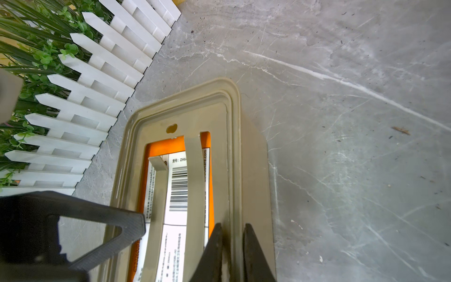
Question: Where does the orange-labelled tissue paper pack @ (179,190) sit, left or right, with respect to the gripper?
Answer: left

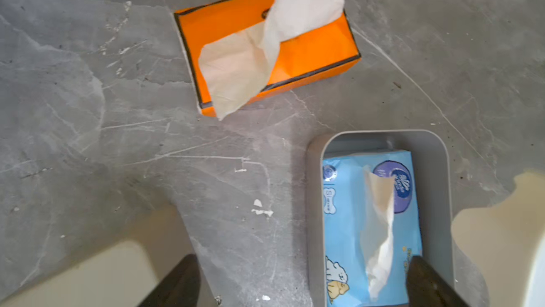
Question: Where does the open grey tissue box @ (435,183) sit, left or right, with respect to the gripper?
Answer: right

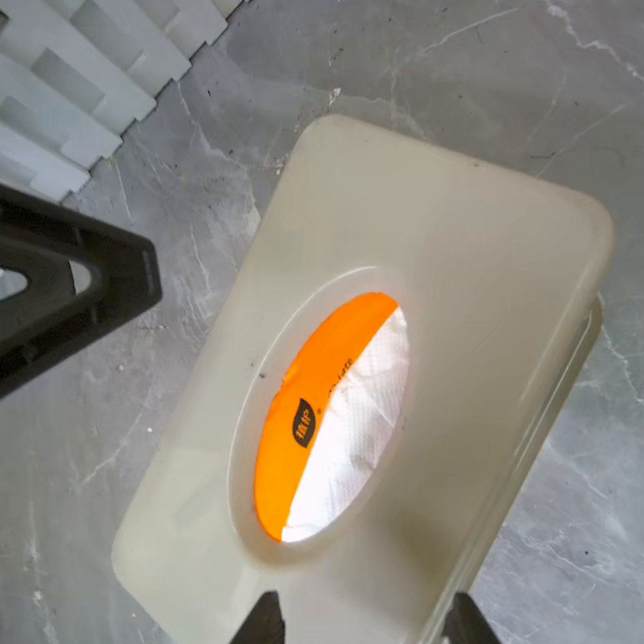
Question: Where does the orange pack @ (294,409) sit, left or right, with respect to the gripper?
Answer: left

